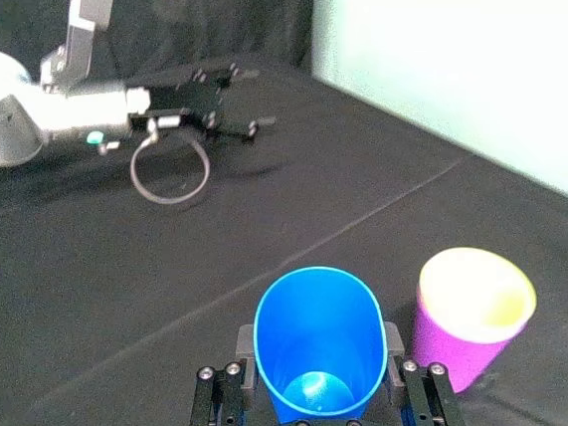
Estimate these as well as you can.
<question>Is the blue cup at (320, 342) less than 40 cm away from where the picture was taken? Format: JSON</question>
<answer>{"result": true}</answer>
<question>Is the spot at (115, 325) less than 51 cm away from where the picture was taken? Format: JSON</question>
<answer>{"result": true}</answer>
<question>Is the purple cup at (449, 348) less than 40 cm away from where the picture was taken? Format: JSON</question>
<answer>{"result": true}</answer>
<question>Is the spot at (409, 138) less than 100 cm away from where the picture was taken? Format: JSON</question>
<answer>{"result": true}</answer>
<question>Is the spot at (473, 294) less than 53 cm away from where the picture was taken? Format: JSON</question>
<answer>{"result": true}</answer>
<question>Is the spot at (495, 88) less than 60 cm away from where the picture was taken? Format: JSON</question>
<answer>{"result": false}</answer>
